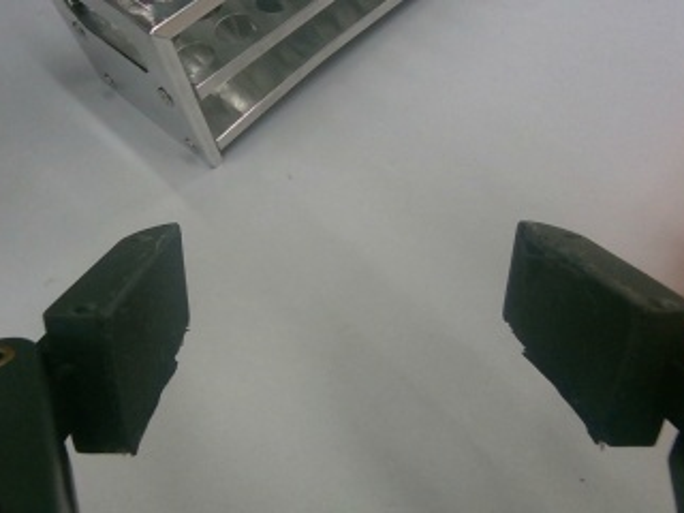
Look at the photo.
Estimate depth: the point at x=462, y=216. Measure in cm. 19.6 centimetres.
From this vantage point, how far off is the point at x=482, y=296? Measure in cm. 17.9 centimetres.
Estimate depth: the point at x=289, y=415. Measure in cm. 16.1 centimetres.
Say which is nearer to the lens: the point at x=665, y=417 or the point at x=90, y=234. The point at x=665, y=417.
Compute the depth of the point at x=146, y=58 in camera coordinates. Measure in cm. 17.2 centimetres.
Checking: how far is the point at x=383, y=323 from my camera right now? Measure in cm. 17.5 centimetres.
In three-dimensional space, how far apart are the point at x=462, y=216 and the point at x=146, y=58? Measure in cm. 13.9 centimetres.
